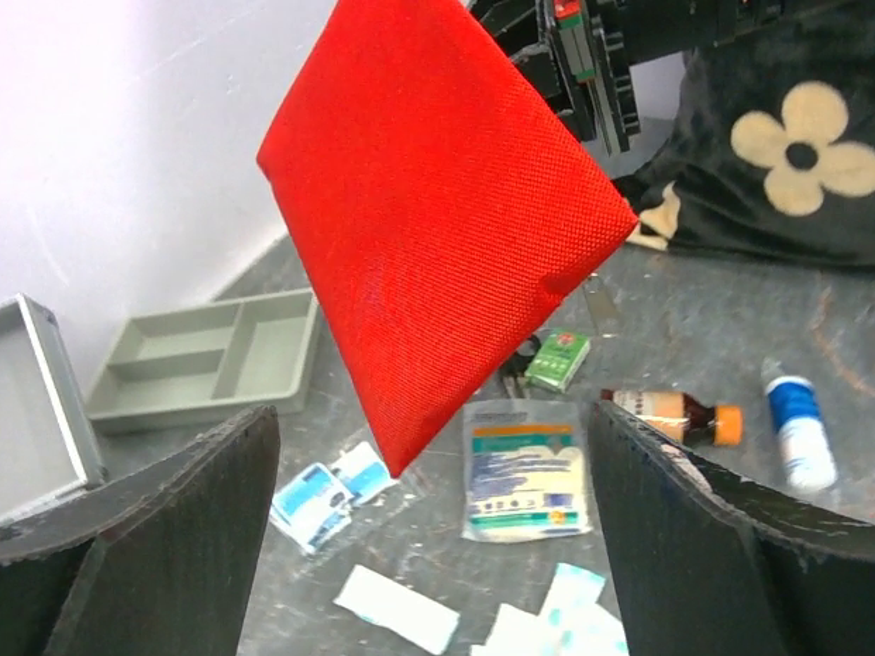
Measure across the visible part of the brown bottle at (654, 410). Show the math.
Physical size ≈ 10.0 cm
Endpoints: (601, 396), (741, 433)
Size in pixels = √((741 - 601)² + (433 - 396)²) = 145 px
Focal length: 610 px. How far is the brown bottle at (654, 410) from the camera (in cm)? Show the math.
Depth = focal length × physical size / size in pixels = 610 × 10.0 / 145 = 42.1 cm
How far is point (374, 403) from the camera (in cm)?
24.0
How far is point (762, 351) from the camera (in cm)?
50.5
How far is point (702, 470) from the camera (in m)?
0.097
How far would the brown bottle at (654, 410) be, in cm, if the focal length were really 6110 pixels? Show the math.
Depth = focal length × physical size / size in pixels = 6110 × 10.0 / 145 = 421.4 cm
